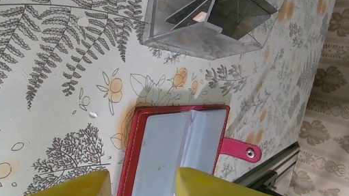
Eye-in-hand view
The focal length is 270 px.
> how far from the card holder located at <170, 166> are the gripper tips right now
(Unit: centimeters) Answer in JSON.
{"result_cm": 14.9}
